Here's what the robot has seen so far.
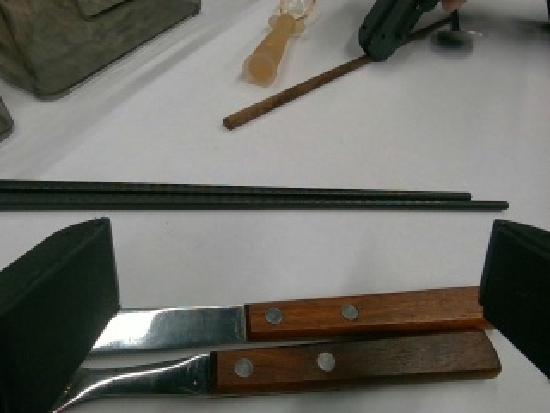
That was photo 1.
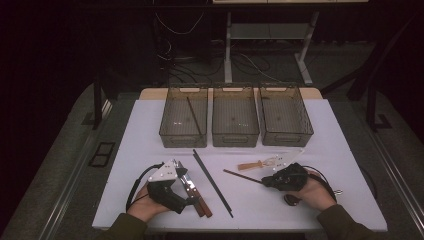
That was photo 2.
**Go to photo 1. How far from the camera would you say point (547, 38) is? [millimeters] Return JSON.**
{"estimate_mm": 333}

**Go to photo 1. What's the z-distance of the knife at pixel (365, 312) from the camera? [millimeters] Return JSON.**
{"estimate_mm": 133}

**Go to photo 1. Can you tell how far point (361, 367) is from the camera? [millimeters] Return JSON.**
{"estimate_mm": 120}

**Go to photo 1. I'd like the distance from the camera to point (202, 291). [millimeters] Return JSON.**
{"estimate_mm": 141}

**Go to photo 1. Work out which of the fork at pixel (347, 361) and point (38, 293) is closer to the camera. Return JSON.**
{"estimate": "point (38, 293)"}

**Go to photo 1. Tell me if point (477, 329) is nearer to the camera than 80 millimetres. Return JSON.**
{"estimate": false}

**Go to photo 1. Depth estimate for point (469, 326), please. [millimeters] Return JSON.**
{"estimate_mm": 136}

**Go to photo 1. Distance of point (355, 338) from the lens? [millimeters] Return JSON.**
{"estimate_mm": 129}

